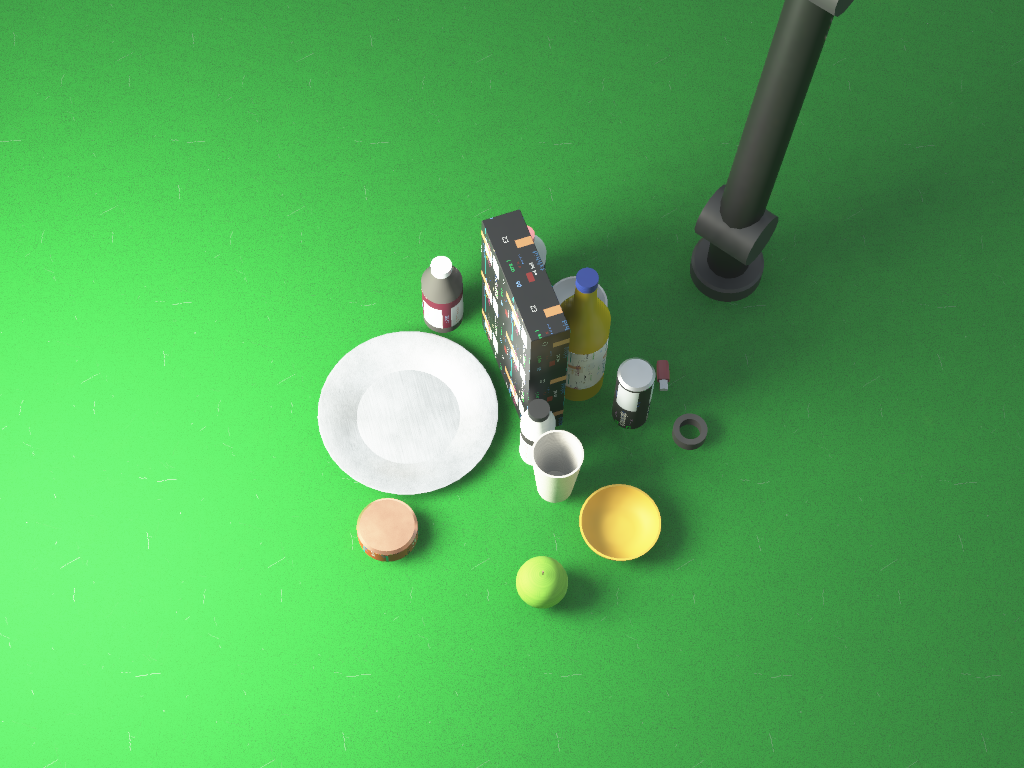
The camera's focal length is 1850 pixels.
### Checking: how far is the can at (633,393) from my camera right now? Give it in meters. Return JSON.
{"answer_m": 2.56}

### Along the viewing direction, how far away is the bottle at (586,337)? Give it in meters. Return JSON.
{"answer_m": 2.52}

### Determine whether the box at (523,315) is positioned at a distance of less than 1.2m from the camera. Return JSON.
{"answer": false}

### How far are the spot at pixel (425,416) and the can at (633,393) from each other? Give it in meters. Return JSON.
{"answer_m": 0.32}

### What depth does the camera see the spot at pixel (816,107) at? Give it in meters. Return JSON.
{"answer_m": 2.92}

